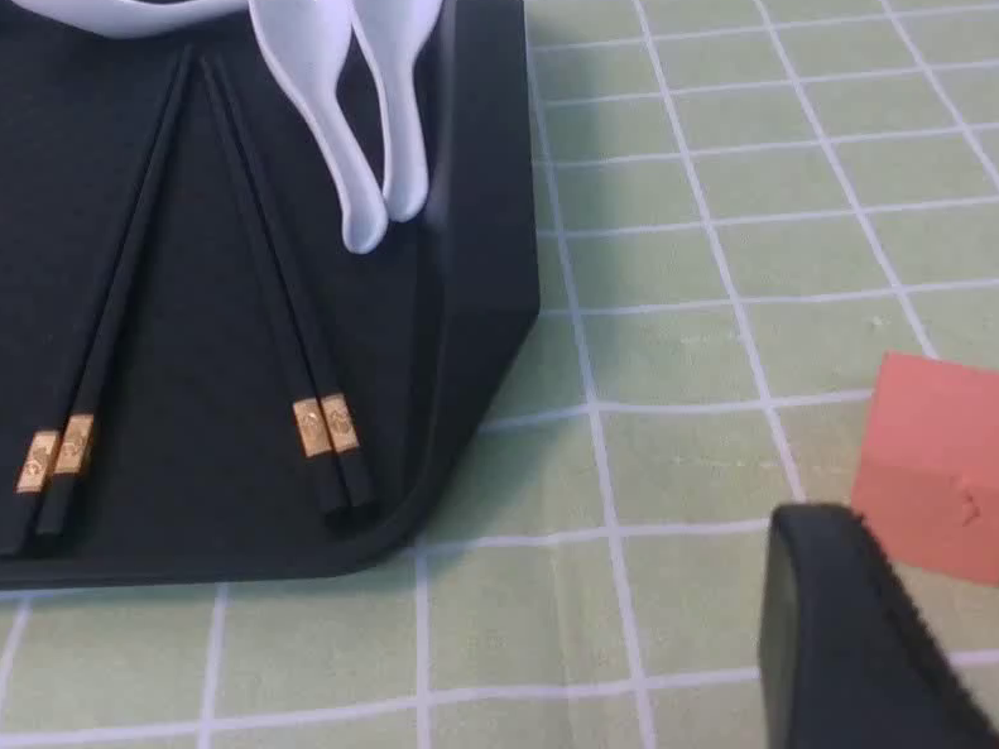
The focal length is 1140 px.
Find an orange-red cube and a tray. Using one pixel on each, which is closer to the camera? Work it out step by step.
Orange-red cube: at (951, 459), depth ≈ 26.6 cm
Tray: at (484, 258), depth ≈ 33.3 cm
Comparison: 26.6 < 33.3
Closer to the camera: orange-red cube
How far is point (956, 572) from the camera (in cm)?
27.8
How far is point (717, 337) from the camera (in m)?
0.347
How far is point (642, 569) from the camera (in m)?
0.288
